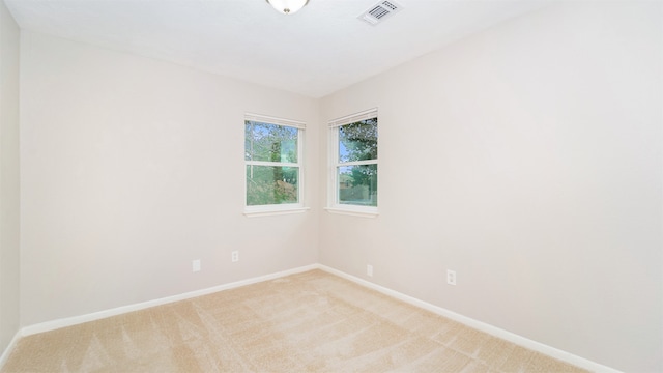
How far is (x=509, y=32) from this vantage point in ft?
6.95

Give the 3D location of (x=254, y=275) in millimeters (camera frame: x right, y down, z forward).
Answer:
(-935, 1073, 3408)

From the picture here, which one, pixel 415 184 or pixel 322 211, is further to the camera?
pixel 322 211

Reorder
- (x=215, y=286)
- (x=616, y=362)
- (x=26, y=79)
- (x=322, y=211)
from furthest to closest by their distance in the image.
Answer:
(x=322, y=211) → (x=215, y=286) → (x=26, y=79) → (x=616, y=362)

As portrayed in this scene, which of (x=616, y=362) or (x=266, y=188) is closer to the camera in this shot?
(x=616, y=362)

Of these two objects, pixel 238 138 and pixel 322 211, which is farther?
pixel 322 211

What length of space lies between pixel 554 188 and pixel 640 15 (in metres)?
1.07

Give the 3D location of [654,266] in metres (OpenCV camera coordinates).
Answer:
(1.82, 0.45, 1.59)

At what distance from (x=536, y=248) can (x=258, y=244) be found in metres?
2.78

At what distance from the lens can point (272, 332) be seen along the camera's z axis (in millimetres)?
2254

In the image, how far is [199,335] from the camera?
2.20 meters

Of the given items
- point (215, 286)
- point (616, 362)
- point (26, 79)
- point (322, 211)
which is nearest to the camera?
point (616, 362)

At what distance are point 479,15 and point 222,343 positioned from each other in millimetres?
3060

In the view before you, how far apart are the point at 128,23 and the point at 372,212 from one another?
2769 millimetres

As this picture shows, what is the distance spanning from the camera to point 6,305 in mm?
1941

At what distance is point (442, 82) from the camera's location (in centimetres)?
254

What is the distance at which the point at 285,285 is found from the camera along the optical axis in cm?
329

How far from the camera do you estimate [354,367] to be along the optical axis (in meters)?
1.82

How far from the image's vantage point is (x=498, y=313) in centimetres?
219

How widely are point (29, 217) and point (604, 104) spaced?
4.16m

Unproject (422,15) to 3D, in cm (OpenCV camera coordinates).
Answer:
(66, -125, 204)

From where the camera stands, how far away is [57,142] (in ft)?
7.63

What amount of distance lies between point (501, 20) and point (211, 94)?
2.78 metres
